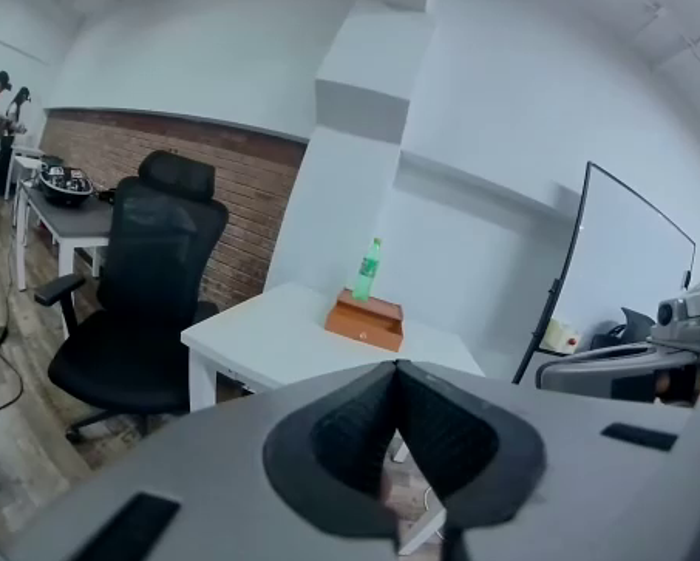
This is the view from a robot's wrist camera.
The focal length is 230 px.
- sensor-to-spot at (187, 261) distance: 907 millimeters
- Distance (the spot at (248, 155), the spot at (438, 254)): 1197 millimeters
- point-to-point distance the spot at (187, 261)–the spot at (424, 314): 1125 millimeters
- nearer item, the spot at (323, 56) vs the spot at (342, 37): The spot at (342, 37)
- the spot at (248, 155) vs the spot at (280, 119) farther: The spot at (248, 155)
